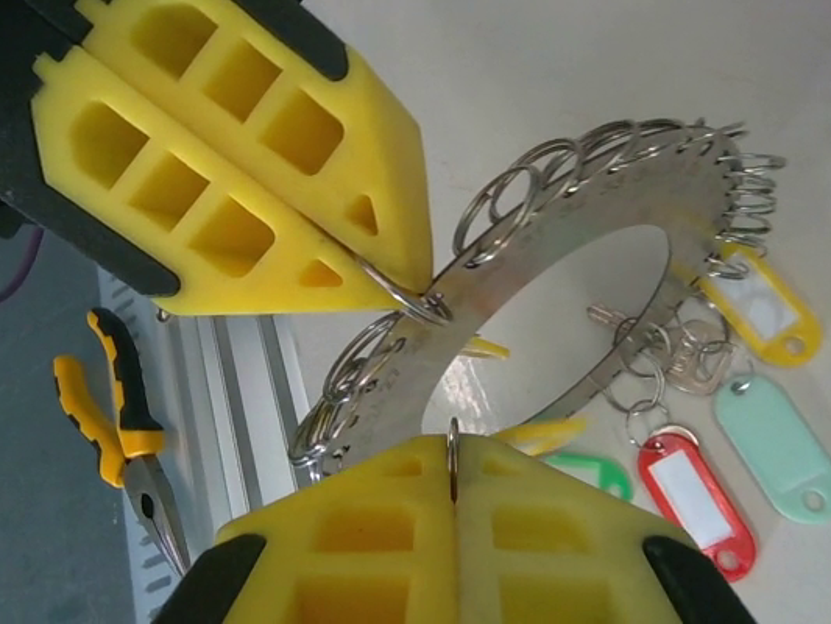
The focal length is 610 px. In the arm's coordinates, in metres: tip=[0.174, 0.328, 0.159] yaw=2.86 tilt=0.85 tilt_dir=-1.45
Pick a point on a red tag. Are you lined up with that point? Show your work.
Red tag: pixel (675, 475)
Spot straight below the gripper: (619, 451)
Error right in the image ≈ 0.019 m
Error up in the image ≈ -0.007 m
Image right, in the arm's axes = (cos(yaw), sin(yaw)) = (cos(2.86), sin(2.86)) = (-0.961, 0.278)
Image up, in the arm's axes = (-sin(yaw), cos(yaw)) = (-0.278, -0.961)
Move = error right × image right + error up × image up = 0.019 × (-0.961, 0.278) + (-0.007) × (-0.278, -0.961) = (-0.016, 0.012) m
Goal = tip + move = (0.174, 0.328) + (-0.016, 0.012) = (0.158, 0.340) m
Length of the move = √((-0.016)² + 0.012²) = 0.02000 m
Lined up (within 0.02 m)? 0.02000 ≥ 0.02, so no
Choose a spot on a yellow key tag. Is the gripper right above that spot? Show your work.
Yellow key tag: pixel (772, 320)
Spot straight below the gripper: (619, 451)
Error right in the image ≈ 0.055 m
Error up in the image ≈ 0.043 m
Image right, in the arm's axes = (cos(yaw), sin(yaw)) = (cos(2.86), sin(2.86)) = (-0.961, 0.278)
Image up, in the arm's axes = (-sin(yaw), cos(yaw)) = (-0.278, -0.961)
Move = error right × image right + error up × image up = 0.055 × (-0.961, 0.278) + 0.043 × (-0.278, -0.961) = (-0.065, -0.026) m
Goal = tip + move = (0.174, 0.328) + (-0.065, -0.026) = (0.109, 0.302) m
Length of the move = √((-0.065)² + (-0.026)²) = 0.070 m
Lined up (within 0.02 m)? 0.070 ≥ 0.02, so no
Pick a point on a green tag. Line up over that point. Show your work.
Green tag: pixel (800, 479)
Spot straight below the gripper: (619, 451)
Error right in the image ≈ 0.056 m
Error up in the image ≈ -0.008 m
Image right, in the arm's axes = (cos(yaw), sin(yaw)) = (cos(2.86), sin(2.86)) = (-0.961, 0.278)
Image up, in the arm's axes = (-sin(yaw), cos(yaw)) = (-0.278, -0.961)
Move = error right × image right + error up × image up = 0.056 × (-0.961, 0.278) + (-0.008) × (-0.278, -0.961) = (-0.052, 0.023) m
Goal = tip + move = (0.174, 0.328) + (-0.052, 0.023) = (0.122, 0.351) m
Length of the move = √((-0.052)² + 0.023²) = 0.057 m
Lined up before the move (within 0.02 m)? 0.057 ≥ 0.02, so no
